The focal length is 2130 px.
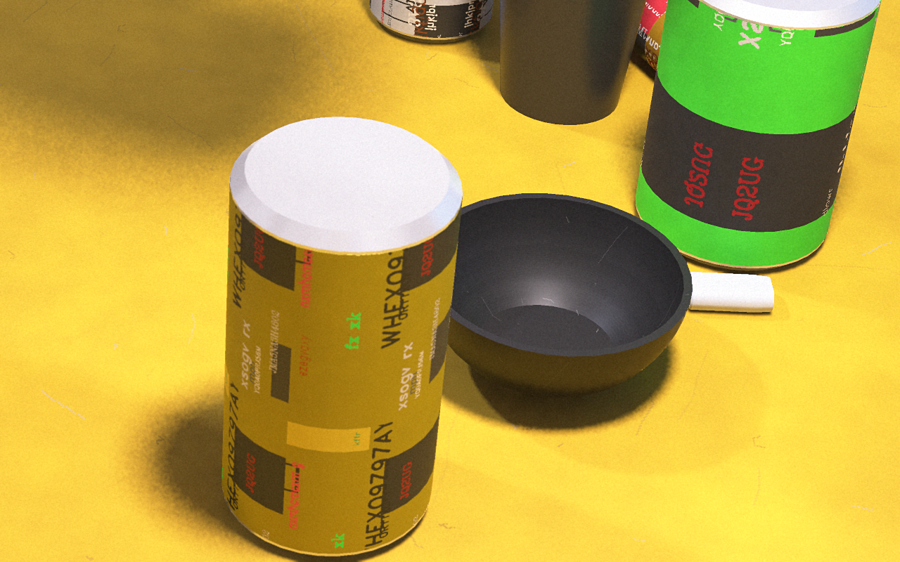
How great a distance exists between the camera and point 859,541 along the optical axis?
676 mm

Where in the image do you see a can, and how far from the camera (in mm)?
(336, 332), 593 mm

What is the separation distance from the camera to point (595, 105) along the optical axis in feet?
2.817

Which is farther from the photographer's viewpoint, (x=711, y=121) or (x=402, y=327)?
(x=711, y=121)

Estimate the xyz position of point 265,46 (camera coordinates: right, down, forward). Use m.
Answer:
(-0.077, -0.098, 0.891)

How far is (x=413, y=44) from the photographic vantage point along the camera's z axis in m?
0.903

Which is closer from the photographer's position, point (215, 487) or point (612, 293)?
point (215, 487)

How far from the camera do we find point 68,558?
25.20 inches

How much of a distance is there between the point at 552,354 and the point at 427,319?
84 millimetres

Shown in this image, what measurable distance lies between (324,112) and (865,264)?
0.728 feet

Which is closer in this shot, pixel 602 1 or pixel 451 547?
pixel 451 547

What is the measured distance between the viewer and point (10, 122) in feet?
2.719

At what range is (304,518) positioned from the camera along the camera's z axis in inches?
25.03

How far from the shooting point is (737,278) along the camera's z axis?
2.525ft

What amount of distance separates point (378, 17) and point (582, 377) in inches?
10.66

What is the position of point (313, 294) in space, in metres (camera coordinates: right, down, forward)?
(-0.038, 0.004, 0.586)

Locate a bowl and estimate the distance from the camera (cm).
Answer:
(562, 293), 75.6 cm

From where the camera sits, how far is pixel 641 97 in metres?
0.883

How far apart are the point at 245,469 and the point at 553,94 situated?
27.0 centimetres
